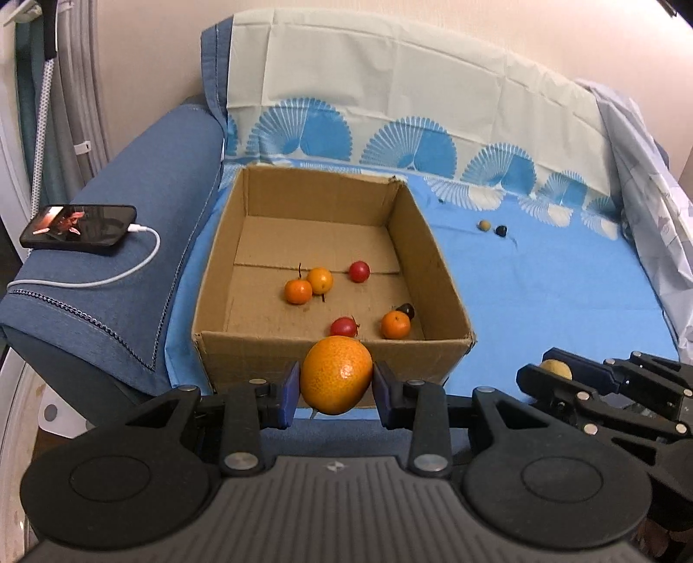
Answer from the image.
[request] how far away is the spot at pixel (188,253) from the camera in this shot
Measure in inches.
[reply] 18.9 in.
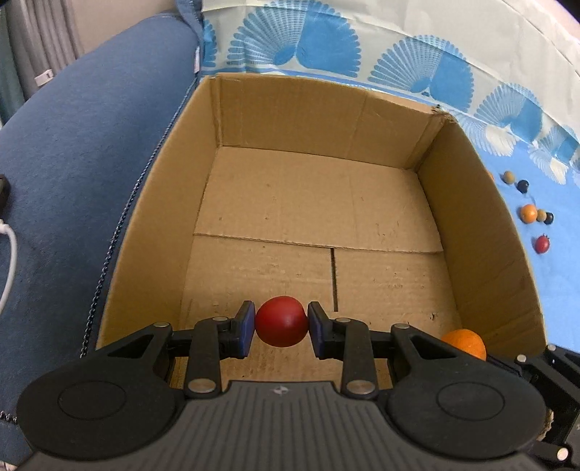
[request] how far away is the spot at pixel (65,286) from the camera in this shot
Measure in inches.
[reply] 6.1 in.
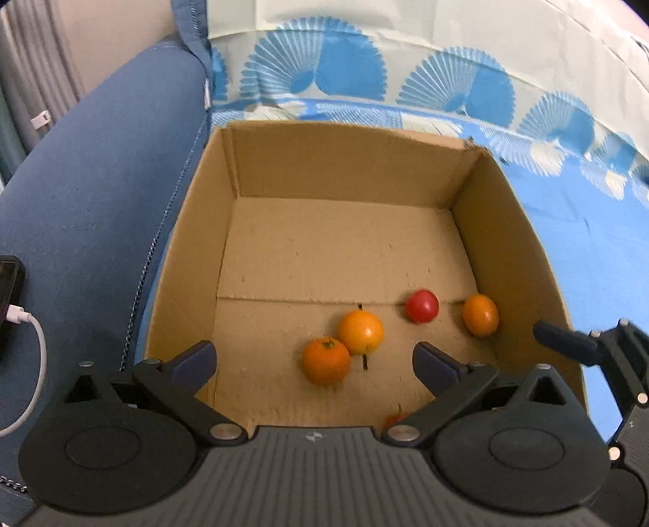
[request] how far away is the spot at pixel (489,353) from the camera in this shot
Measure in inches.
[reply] 10.0 in.
